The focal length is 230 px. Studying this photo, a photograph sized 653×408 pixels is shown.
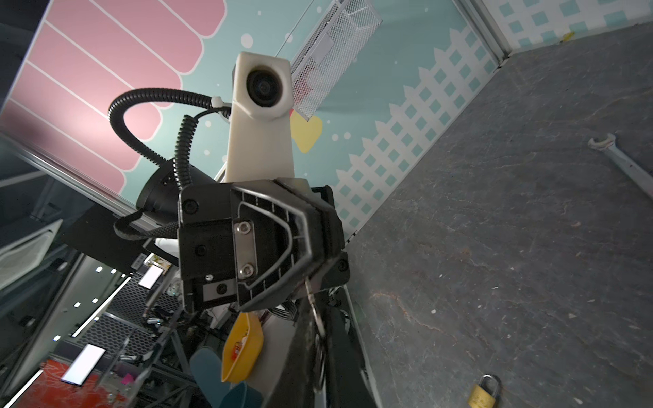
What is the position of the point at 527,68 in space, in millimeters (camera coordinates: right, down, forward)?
(475, -275, 525)

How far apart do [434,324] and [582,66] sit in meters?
0.513

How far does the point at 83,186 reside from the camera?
0.649 m

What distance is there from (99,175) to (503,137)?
1033 millimetres

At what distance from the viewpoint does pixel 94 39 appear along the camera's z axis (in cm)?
55.6

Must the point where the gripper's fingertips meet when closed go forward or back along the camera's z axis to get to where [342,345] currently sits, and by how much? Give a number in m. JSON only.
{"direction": "back", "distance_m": 0.022}

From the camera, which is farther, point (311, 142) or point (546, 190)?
point (311, 142)

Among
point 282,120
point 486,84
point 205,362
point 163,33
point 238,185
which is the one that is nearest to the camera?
point 238,185

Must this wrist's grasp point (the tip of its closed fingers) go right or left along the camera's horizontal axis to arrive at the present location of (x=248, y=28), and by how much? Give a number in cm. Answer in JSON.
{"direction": "left", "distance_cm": 18.4}

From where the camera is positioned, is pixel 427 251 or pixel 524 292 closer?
pixel 524 292

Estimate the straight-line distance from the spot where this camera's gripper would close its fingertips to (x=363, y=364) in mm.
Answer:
427

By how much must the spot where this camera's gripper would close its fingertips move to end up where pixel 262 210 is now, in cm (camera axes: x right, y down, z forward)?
(-2.5, -4.4, 0.7)

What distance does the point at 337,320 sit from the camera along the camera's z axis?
0.085 metres

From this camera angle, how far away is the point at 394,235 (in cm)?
57.0

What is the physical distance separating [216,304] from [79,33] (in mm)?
791

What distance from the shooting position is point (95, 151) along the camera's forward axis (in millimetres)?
634

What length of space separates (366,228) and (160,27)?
0.729 meters

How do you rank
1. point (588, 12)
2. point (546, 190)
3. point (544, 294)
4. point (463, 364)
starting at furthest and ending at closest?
point (588, 12), point (546, 190), point (463, 364), point (544, 294)

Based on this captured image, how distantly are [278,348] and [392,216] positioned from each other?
50.4 cm

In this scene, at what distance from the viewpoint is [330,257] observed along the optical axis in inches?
2.77

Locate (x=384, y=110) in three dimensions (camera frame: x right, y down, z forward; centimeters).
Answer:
(19.0, -23.9, 68.6)

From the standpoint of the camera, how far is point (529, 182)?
0.376 m

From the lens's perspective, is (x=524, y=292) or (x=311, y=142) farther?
(x=311, y=142)

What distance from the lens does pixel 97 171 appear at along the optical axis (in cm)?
65.1

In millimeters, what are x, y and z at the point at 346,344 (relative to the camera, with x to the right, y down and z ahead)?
(8, 44, 73)

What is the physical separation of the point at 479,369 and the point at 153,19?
90.7cm

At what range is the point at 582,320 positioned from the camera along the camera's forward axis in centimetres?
24.8
